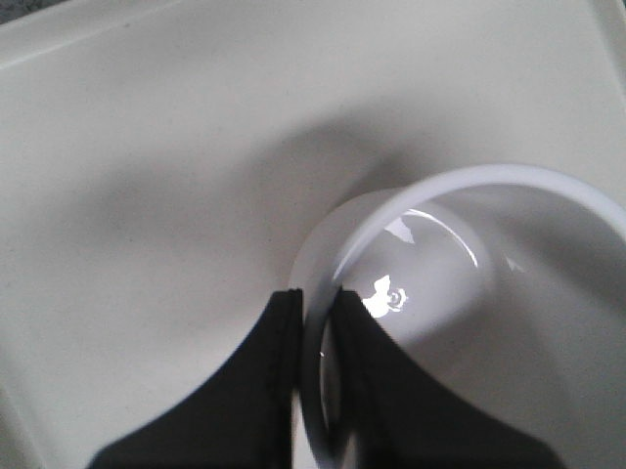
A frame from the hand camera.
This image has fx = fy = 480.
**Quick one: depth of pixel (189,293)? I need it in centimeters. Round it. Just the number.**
19

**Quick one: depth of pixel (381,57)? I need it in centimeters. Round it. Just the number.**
20

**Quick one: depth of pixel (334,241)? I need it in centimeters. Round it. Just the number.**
12

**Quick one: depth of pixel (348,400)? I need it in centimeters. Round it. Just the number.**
9

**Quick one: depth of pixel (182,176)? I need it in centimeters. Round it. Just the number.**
19

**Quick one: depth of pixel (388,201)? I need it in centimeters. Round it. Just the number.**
11

